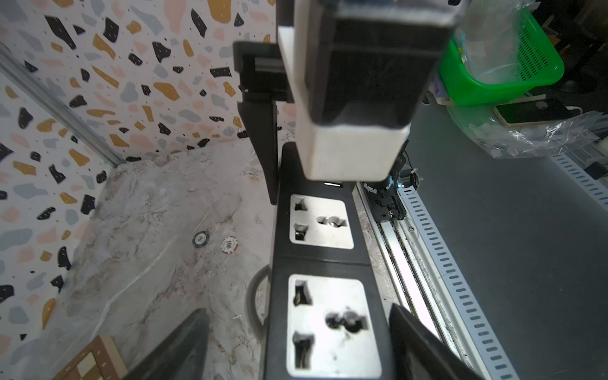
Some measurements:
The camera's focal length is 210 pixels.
What is the distance between the camera and point 243,172? 24.2 in
Hey, which is nearer the camera, point 538,225 or point 419,336? Point 419,336
Find the distance between point 535,47 and the camera. 23.6 in
If I'm looking through this camera, how far away is point 524,127? 22.5 in
In this image, is point 233,344 over 9 in away from the camera? Yes or no? Yes
Checking: how far is point 358,70 from my camera right now? 2.1 in
Please give distance of point 419,336 from point 538,225. 22.7 in
